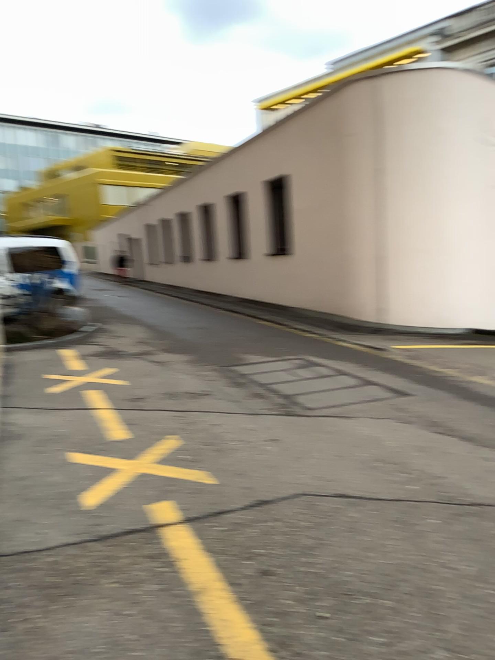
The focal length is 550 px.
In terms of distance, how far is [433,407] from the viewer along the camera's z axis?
4.94m

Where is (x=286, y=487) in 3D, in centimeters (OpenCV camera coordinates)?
(25, 103, 343)

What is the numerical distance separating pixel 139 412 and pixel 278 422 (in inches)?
51.1

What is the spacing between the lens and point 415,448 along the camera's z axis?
4.01 m

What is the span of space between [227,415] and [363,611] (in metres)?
2.77

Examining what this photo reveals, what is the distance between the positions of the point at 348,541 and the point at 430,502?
68cm

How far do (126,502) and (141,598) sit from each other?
0.94 m

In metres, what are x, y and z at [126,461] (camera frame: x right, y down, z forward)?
(-0.85, 0.99, 3.88)

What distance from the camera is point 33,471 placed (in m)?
3.71

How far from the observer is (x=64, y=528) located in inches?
116

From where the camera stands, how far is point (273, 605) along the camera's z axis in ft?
7.52

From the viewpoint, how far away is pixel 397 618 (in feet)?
7.19

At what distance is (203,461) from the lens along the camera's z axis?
387 centimetres

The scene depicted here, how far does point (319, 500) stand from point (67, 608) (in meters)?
1.53

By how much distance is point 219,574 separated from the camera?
8.25ft

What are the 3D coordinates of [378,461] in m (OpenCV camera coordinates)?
(0.92, 0.96, 3.79)

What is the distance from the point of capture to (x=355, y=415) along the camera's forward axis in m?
4.81
